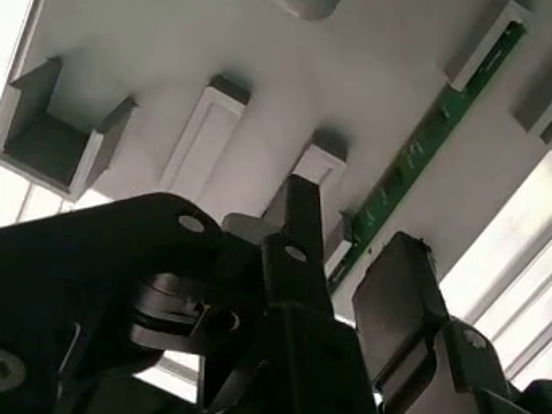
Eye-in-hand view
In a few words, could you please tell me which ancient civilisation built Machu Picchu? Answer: The Inca civilisation
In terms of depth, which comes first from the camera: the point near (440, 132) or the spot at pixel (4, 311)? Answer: The closer one is the spot at pixel (4, 311).
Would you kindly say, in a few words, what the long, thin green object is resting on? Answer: A pale grey surface
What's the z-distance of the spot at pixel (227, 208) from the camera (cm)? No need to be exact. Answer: The camera is 29 centimeters from the spot at pixel (227, 208).
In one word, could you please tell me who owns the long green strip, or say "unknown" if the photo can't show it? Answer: Unknown
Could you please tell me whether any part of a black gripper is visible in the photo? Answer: Yes, it is.
